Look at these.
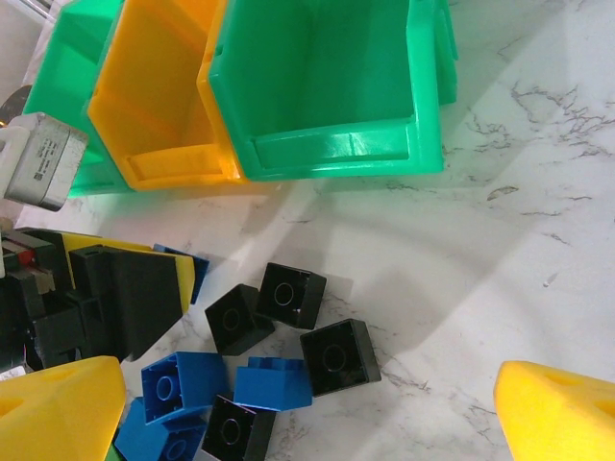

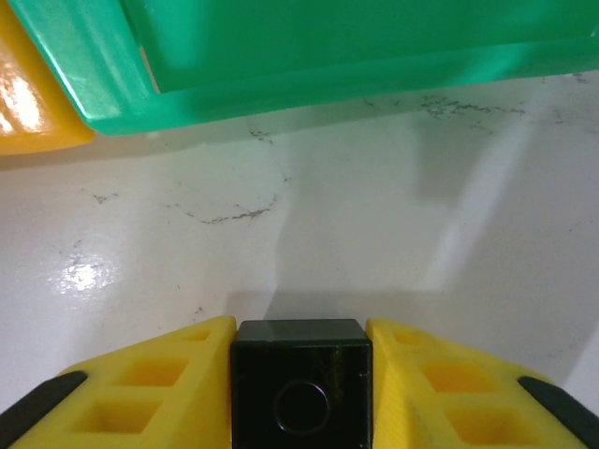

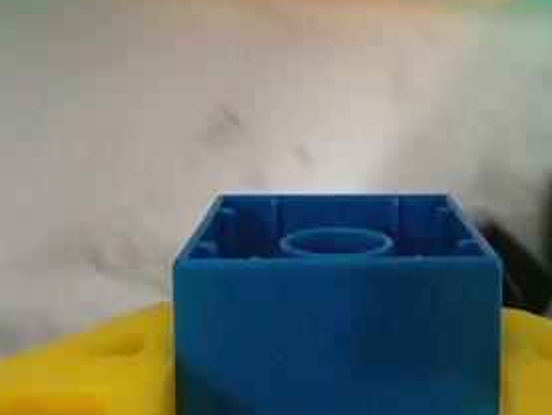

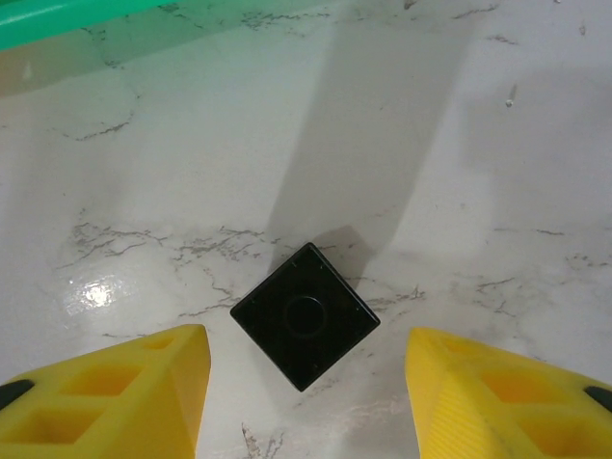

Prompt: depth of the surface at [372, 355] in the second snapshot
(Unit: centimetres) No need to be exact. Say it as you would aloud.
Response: Eight centimetres

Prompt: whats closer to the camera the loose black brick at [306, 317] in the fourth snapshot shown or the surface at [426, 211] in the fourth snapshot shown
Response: The loose black brick at [306, 317] in the fourth snapshot shown

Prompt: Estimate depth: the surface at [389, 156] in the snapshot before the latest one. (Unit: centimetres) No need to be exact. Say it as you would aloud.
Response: Twenty-four centimetres

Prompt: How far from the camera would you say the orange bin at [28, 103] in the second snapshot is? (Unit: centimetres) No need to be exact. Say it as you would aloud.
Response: Six centimetres

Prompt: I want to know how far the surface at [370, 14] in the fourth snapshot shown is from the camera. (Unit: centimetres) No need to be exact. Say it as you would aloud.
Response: Thirteen centimetres

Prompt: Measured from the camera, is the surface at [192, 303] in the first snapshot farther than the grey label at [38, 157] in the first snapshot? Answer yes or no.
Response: Yes

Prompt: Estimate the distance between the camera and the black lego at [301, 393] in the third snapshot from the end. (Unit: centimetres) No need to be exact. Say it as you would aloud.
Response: Eight centimetres

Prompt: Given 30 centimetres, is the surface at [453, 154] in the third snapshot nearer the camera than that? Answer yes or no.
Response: Yes

